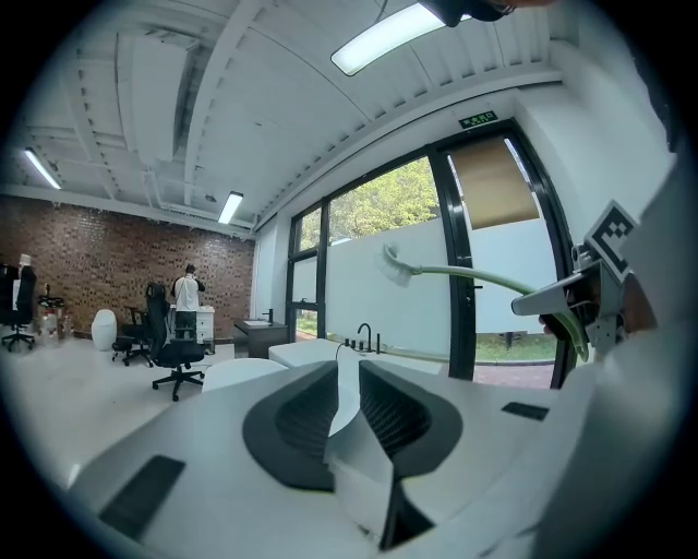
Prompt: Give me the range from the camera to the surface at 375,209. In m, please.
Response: 2.16 meters

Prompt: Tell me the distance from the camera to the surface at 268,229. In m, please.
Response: 3.93 meters

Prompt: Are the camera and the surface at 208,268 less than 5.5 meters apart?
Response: yes

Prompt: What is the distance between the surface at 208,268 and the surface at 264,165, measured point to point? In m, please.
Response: 3.14 meters

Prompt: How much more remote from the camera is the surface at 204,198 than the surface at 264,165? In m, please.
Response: 0.52 meters

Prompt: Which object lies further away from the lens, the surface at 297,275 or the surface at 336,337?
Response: the surface at 297,275

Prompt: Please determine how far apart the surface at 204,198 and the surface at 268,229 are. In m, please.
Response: 1.80 meters

